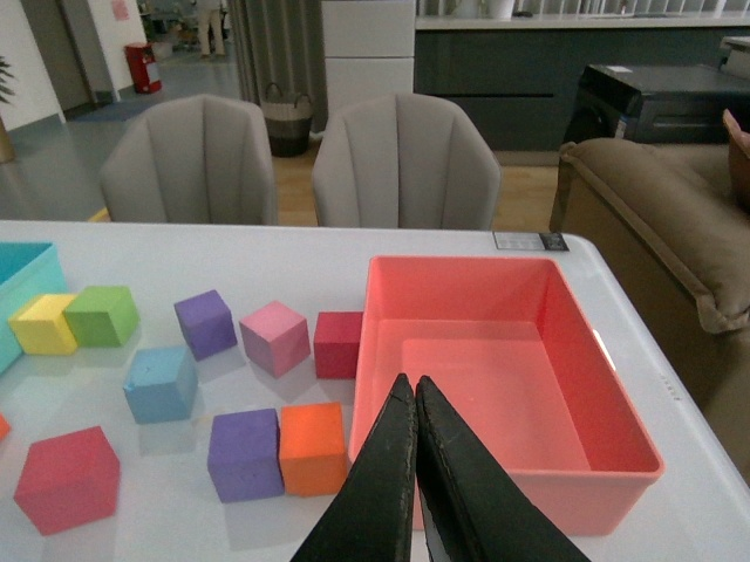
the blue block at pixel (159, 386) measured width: 8 cm.
